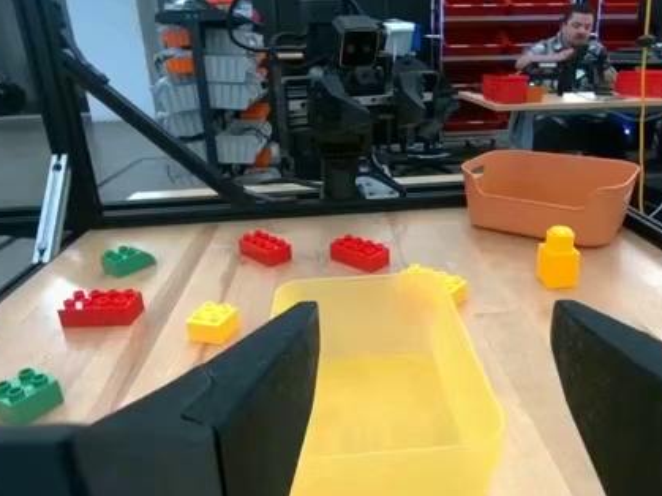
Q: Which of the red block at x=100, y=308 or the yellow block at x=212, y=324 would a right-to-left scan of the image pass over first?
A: The yellow block.
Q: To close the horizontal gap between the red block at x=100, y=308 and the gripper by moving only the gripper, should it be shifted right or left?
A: Left.
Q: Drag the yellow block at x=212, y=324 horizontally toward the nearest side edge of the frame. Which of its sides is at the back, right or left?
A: Right.
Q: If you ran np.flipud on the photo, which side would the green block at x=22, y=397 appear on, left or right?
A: Left.
